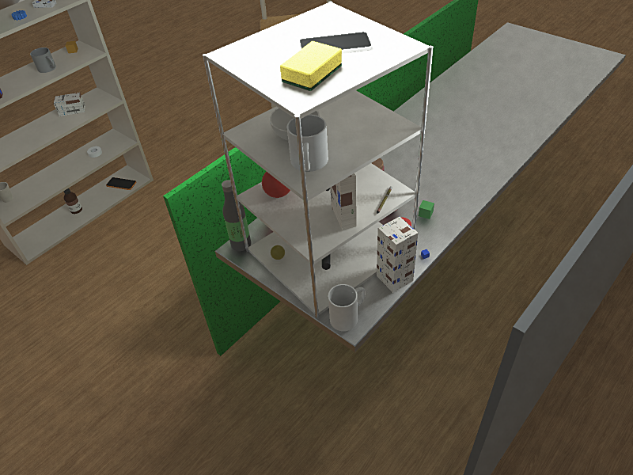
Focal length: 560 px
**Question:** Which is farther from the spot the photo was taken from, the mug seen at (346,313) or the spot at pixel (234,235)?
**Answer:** the spot at pixel (234,235)

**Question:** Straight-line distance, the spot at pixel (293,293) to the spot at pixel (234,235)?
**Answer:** ~0.24 m

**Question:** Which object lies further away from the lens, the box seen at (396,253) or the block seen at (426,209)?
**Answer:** the block

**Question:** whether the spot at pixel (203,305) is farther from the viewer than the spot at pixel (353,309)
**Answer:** yes

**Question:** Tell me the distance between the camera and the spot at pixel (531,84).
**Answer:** ~2.13 m

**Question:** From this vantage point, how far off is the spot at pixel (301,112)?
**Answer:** ~1.00 m

